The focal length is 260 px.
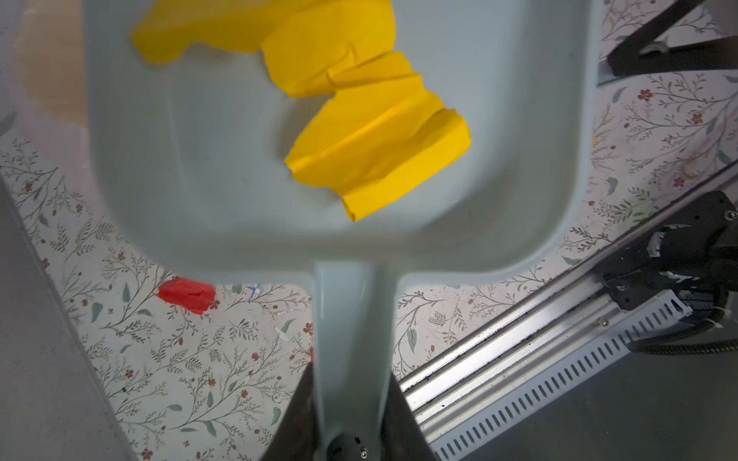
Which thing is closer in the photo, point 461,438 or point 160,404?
point 461,438

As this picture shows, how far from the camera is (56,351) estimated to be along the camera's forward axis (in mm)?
462

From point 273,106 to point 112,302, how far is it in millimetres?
536

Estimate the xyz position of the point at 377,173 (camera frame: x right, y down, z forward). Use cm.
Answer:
(1.0, -1.8, 9.1)

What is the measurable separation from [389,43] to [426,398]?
439 millimetres

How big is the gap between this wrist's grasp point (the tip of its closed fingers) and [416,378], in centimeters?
35.7

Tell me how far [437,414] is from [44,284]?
69.4cm

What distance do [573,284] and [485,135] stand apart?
423 mm

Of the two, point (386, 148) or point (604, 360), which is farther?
point (604, 360)

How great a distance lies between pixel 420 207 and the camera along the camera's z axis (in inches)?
3.75

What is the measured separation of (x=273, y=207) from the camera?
9.3 centimetres

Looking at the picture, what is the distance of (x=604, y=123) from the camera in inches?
15.33

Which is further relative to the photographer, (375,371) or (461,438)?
(461,438)

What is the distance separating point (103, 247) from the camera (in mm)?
448

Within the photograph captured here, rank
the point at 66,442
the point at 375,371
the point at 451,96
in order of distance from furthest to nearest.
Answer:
1. the point at 66,442
2. the point at 451,96
3. the point at 375,371

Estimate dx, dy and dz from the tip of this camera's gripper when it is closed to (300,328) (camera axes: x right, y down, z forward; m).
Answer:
(-0.074, 0.096, 0.317)

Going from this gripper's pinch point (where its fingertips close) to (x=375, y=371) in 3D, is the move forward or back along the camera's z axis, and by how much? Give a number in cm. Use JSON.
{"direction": "back", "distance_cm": 2.4}

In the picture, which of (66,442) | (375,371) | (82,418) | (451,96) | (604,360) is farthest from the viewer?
(82,418)

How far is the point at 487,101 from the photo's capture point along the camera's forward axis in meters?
0.091

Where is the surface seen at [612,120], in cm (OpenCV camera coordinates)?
(40.0, -15.4, 38.9)

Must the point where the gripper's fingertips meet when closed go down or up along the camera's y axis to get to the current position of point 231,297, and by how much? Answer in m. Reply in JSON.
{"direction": "down", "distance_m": 0.053}

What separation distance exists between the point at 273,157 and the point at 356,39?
4.7 cm

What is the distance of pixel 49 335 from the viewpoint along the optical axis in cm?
46.5

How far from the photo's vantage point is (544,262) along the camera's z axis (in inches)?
15.26

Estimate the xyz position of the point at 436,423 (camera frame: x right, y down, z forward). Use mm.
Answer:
(135, 273, 387)

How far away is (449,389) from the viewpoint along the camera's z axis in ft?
1.282

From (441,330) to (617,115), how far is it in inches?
15.87
